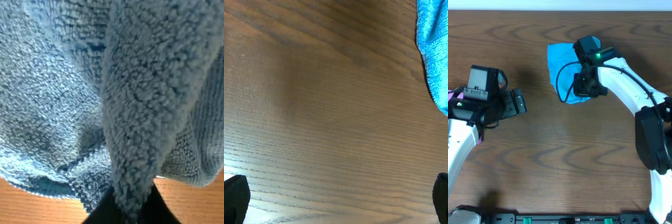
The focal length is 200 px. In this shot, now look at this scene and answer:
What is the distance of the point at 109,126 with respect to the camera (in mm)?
84

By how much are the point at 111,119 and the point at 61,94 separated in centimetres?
4.1

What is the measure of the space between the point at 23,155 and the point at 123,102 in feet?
0.24

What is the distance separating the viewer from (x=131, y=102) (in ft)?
0.25

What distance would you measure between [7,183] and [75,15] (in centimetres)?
12.8

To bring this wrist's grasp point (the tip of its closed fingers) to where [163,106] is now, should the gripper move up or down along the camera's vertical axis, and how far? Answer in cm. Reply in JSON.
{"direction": "up", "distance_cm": 3.6}

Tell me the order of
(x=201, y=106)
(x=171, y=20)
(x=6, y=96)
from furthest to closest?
1. (x=6, y=96)
2. (x=201, y=106)
3. (x=171, y=20)

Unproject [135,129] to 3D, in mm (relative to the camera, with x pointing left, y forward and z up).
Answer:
(-9, 75, -7)

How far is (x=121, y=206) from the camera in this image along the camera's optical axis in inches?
2.41

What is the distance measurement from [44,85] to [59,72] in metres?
0.01

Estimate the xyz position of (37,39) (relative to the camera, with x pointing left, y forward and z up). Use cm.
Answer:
(3.7, 10.3, 3.5)

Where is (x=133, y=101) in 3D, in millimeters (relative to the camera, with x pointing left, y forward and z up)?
(-9, 77, 4)

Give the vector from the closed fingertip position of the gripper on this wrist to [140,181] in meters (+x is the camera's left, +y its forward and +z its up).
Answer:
(-0.002, -0.023, 0.010)

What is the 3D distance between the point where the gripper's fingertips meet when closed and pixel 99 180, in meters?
0.03

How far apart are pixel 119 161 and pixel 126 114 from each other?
0.02m

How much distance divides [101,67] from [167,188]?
0.294 feet

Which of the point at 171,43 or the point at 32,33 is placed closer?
the point at 171,43

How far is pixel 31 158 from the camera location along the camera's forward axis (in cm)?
12.0

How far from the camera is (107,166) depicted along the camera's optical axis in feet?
0.38

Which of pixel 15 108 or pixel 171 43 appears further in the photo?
pixel 15 108

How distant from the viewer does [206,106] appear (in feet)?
0.30

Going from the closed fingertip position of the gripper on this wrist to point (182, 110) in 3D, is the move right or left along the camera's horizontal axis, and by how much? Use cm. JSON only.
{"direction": "right", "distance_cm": 1.8}

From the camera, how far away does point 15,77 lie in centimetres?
11.0

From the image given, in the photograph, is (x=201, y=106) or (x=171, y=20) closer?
(x=171, y=20)

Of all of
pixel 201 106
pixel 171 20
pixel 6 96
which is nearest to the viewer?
pixel 171 20

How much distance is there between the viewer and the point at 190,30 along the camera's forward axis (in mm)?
69

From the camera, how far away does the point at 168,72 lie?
7.2 cm
